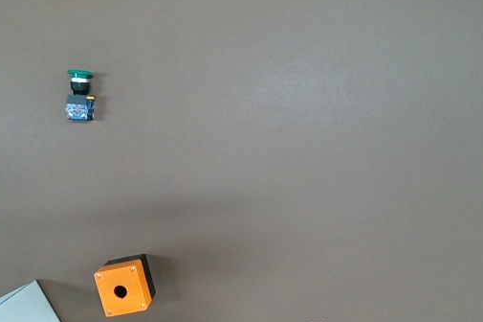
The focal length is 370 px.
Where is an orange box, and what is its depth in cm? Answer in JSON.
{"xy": [123, 282], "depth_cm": 59.9}
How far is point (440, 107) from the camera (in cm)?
58.5
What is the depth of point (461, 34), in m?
0.565
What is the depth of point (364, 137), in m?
0.600
